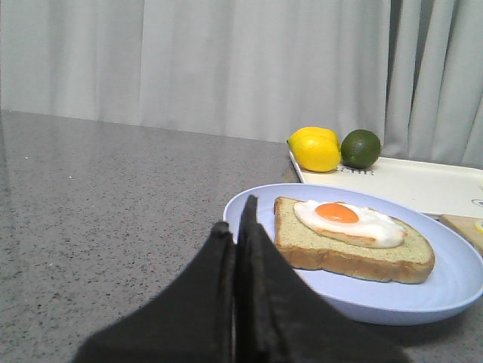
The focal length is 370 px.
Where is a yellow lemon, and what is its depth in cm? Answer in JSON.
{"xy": [315, 151], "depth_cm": 57.7}
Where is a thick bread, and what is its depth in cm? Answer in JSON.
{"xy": [408, 262], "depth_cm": 30.6}
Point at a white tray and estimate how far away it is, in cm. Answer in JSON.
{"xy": [433, 189], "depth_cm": 58.7}
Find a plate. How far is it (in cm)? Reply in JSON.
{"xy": [453, 286], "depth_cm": 30.4}
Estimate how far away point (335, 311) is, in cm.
6.8
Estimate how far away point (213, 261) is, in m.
0.088
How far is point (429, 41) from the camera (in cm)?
73.8
